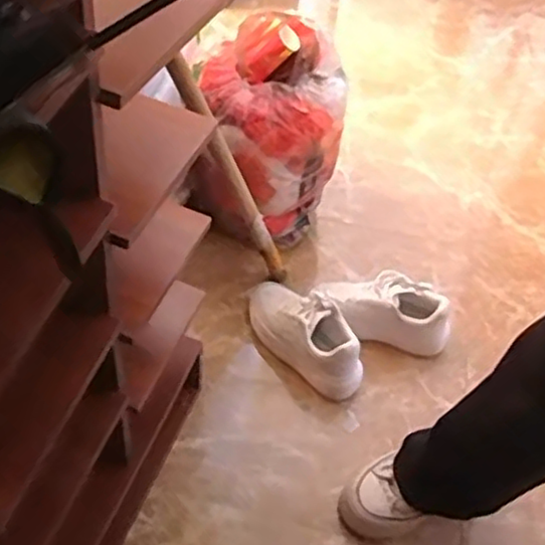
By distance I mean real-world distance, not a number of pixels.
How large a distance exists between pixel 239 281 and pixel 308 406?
0.282m

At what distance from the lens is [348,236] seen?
127.0 cm

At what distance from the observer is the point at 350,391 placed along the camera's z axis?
1043 millimetres

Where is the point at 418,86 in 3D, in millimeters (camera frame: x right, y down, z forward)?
(376, -480, 1777)

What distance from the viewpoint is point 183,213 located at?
73.8 cm

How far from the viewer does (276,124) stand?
1.037 metres

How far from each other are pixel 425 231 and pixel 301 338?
409 mm

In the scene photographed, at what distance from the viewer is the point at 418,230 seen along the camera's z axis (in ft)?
4.302

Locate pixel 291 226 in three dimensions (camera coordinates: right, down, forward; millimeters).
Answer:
(34, -84, 1247)

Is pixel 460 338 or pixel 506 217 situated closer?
pixel 460 338

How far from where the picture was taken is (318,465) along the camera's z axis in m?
0.945

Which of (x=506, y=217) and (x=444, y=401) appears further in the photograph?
(x=506, y=217)

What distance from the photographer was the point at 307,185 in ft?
3.831

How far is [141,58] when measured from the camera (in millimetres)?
496

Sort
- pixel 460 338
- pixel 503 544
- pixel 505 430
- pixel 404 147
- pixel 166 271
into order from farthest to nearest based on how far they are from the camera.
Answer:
pixel 404 147 > pixel 460 338 > pixel 503 544 > pixel 166 271 > pixel 505 430

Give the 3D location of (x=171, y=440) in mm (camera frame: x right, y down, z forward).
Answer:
(-151, 252, 993)

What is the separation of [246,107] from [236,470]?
548mm

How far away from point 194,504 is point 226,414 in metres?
0.158

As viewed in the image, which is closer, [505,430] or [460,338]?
[505,430]

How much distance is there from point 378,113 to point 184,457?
1023 mm

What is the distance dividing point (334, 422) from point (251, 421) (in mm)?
124

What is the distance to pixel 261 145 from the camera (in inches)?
41.02

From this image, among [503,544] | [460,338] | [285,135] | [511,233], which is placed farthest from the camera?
[511,233]
